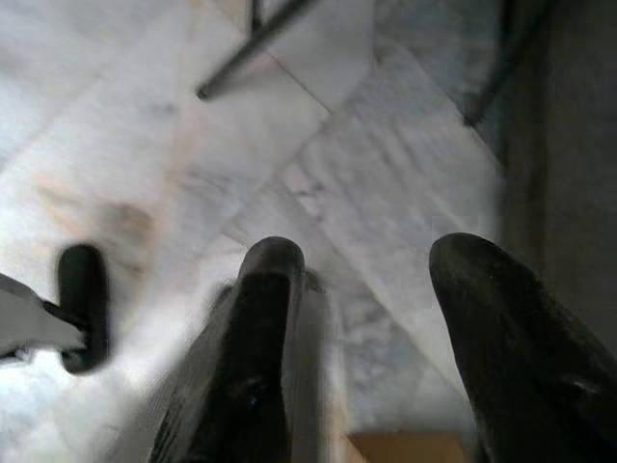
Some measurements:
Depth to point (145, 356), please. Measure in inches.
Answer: That's 24.3 inches.
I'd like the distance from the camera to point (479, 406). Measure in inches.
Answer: It's roughly 3.0 inches from the lens.
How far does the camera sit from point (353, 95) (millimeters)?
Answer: Around 643 millimeters.
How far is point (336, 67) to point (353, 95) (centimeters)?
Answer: Estimated: 5.3 centimeters.
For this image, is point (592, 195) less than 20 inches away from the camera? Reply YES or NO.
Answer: YES
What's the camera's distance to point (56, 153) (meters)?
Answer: 0.616 meters.
